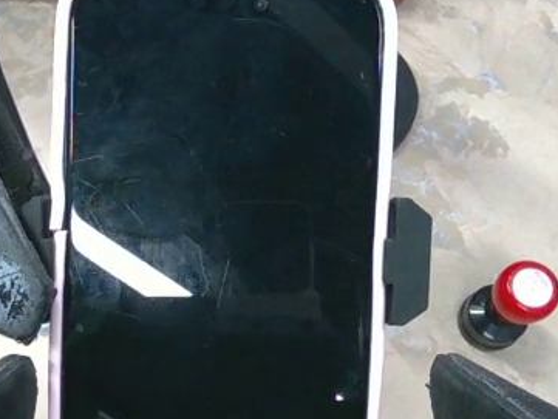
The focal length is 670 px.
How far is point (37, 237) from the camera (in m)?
0.146
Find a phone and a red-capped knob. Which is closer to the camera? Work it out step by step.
Phone: at (224, 53), depth ≈ 14.6 cm
Red-capped knob: at (524, 289), depth ≈ 37.7 cm
Comparison: 14.6 < 37.7
Closer to the camera: phone
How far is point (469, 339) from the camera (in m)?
0.442
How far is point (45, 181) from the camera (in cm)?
16.0
